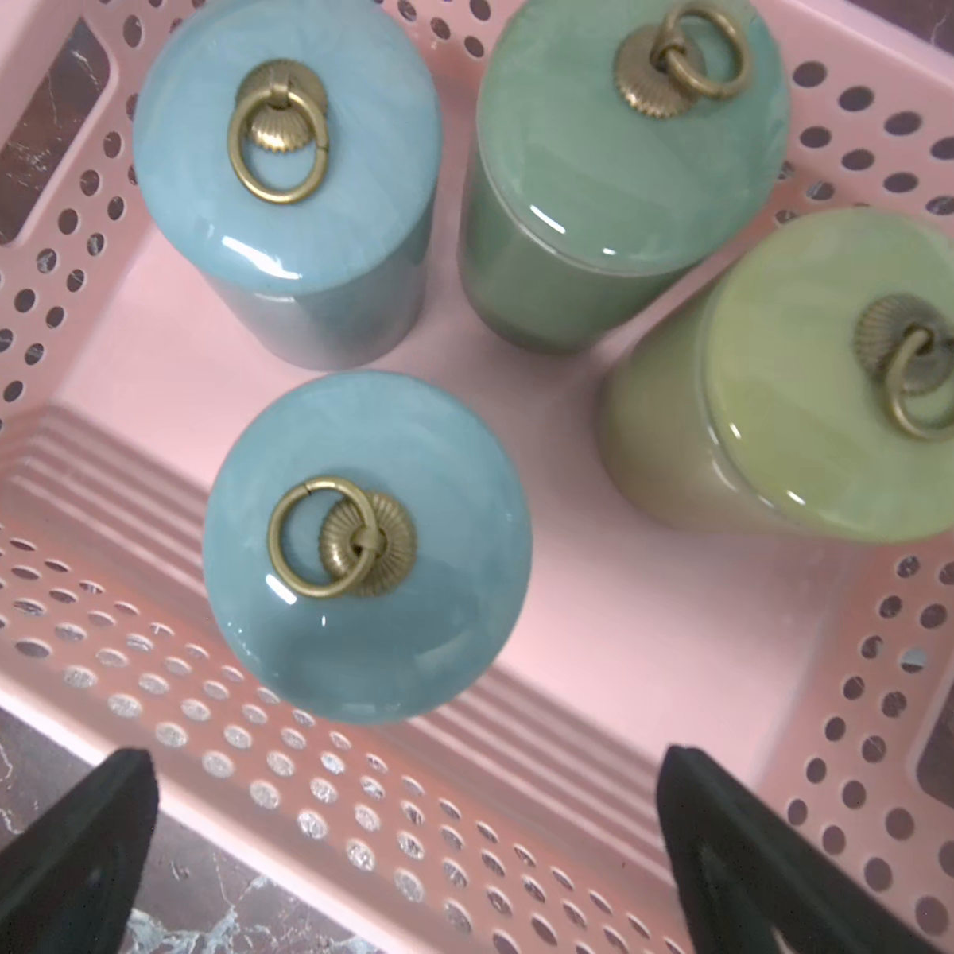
How much should the hand move in the plane perpendicular to the gripper's axis to point right at the light blue tea canister seen at <288, 104>? Round it.
=> The offset is 3 centimetres to the left and 10 centimetres up.
What 3D move, in the hand's own frame, puts the fingertips on the pink basket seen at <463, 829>? Round it.
=> Estimate: 2 centimetres to the right, 9 centimetres down and 5 centimetres forward.
